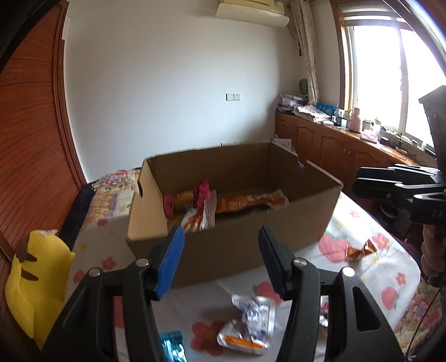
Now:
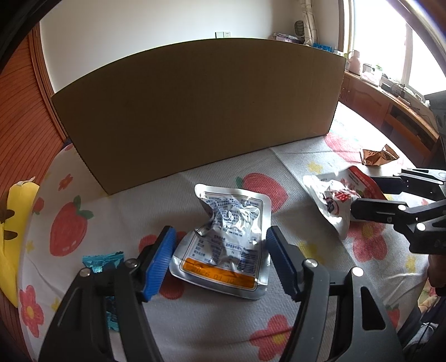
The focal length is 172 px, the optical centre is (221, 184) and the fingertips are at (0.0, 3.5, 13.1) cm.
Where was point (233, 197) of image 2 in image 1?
[252, 302]
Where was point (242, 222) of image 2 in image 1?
[258, 317]
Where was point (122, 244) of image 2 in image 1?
[178, 326]
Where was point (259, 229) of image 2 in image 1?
[267, 320]
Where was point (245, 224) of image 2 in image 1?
[259, 317]
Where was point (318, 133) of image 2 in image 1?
[314, 241]
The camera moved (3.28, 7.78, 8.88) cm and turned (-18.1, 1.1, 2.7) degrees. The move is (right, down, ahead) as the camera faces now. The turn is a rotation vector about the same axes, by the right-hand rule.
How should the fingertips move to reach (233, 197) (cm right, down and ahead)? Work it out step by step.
In image 1: (252, 302)
Lens distortion: too large to triangulate
Depth ≈ 13.3 cm
Right of the camera = (x - centre x) * depth / focal length = (233 - 221) * 13.3 / 172 = 0.9 cm
Down from the camera = (y - centre y) * depth / focal length = (197 - 184) * 13.3 / 172 = 1.0 cm
From the fingertips = (right, down, depth) - fingertips = (0.9, 1.0, 13.3) - (0.0, 3.5, 13.1) = (0.9, -2.5, 0.2) cm
Between the fingers? no
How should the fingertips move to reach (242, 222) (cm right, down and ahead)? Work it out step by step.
In image 1: (258, 317)
Lens distortion: too large to triangulate
Depth ≈ 11.9 cm
Right of the camera = (x - centre x) * depth / focal length = (242 - 221) * 11.9 / 172 = 1.5 cm
Down from the camera = (y - centre y) * depth / focal length = (222 - 184) * 11.9 / 172 = 2.6 cm
From the fingertips = (right, down, depth) - fingertips = (1.5, 2.6, 11.9) - (0.0, 3.5, 13.1) = (1.5, -0.9, -1.2) cm
Between the fingers? maybe
